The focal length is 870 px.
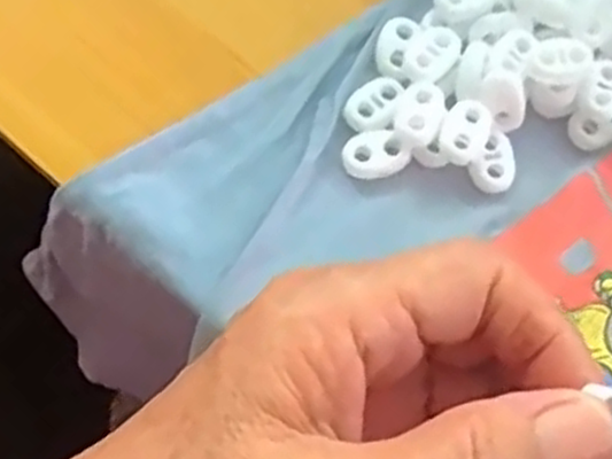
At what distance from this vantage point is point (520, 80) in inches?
11.20

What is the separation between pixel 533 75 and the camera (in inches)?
11.09

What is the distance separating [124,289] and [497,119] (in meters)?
0.135

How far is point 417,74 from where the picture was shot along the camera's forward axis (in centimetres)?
28.5

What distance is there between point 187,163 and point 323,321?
4.77 inches

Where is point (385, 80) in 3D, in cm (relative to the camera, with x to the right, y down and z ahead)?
(2.6, -5.0, 28.8)

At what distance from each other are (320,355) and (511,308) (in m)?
0.044

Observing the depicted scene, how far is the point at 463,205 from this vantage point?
0.281 metres

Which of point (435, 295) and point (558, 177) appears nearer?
point (435, 295)

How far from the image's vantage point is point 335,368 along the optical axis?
0.567 ft

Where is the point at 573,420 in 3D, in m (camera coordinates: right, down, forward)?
(0.054, 0.039, 0.173)

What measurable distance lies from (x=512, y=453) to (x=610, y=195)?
0.475ft

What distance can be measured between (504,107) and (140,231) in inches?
4.92

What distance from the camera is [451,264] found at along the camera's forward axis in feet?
0.605

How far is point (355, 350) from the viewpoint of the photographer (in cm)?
17.5

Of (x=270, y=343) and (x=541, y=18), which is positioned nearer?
(x=270, y=343)

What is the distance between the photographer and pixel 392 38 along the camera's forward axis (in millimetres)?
294

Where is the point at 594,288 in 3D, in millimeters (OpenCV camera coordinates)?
(93, 19, 275)

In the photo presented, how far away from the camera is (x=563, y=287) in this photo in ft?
0.900

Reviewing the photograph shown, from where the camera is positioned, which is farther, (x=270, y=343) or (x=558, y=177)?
(x=558, y=177)

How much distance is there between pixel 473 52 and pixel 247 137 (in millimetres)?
81
